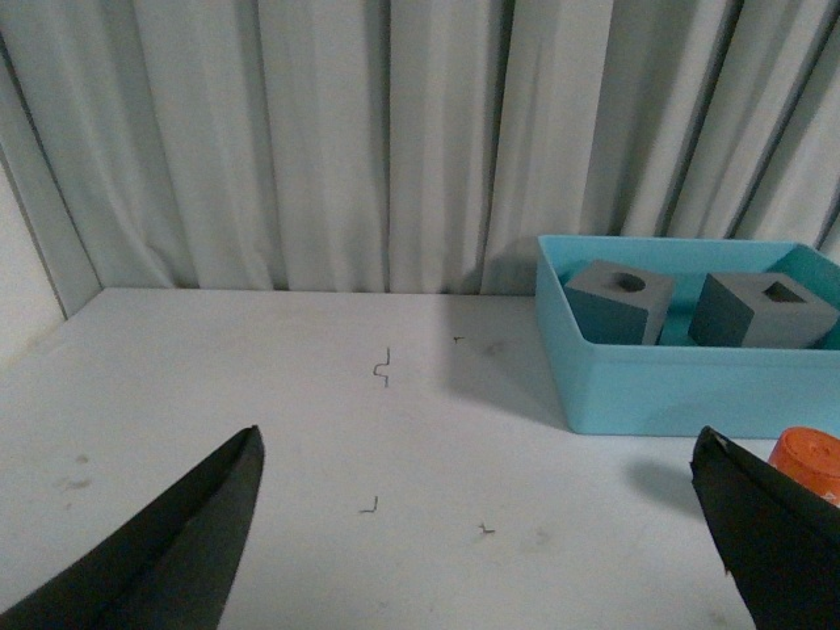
With respect to the gripper, is the blue box @ (622, 393) located on the left or on the right?
right
Quick one: depth of the blue box @ (622, 393), in inches? Number only.
17.4
